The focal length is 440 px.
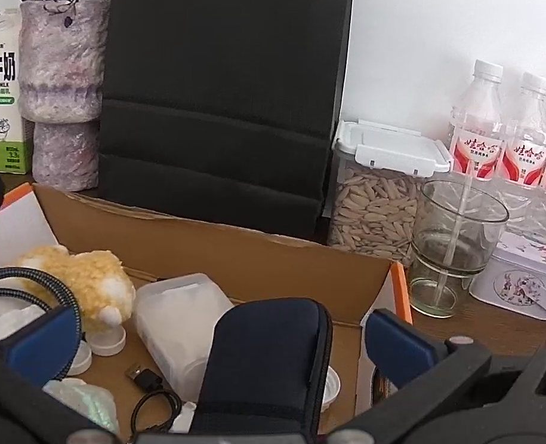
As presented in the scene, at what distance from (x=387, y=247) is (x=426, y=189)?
0.251 ft

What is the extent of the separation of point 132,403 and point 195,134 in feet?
0.91

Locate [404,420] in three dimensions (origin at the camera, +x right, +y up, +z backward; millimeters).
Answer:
(22, -32, -64)

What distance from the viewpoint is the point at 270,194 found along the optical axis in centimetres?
44.6

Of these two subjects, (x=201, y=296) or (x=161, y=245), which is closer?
(x=201, y=296)

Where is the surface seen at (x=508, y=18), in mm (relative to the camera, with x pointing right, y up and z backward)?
(275, 225, -418)

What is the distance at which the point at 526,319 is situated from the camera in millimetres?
400

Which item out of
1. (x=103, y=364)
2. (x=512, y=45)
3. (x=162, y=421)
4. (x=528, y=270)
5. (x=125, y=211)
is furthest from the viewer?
(x=512, y=45)

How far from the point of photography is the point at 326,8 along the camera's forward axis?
14.06 inches

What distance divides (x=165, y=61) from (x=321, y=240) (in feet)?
0.81

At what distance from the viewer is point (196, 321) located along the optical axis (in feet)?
0.93

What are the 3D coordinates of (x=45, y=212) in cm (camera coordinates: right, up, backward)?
(-20.9, 0.8, -37.3)

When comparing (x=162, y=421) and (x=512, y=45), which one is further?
(x=512, y=45)

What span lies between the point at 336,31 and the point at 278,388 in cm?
29.6

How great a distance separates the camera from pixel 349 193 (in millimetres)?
433

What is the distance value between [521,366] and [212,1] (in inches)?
15.95

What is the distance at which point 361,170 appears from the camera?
0.42 meters

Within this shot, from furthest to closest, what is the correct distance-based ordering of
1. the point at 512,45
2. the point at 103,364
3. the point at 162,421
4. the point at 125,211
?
the point at 512,45, the point at 125,211, the point at 103,364, the point at 162,421

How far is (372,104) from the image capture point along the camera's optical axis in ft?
1.64

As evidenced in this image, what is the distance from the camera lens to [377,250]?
45.3 cm

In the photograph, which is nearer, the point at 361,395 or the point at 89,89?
the point at 361,395

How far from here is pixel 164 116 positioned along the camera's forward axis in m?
0.44

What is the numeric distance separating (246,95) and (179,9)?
0.364 ft
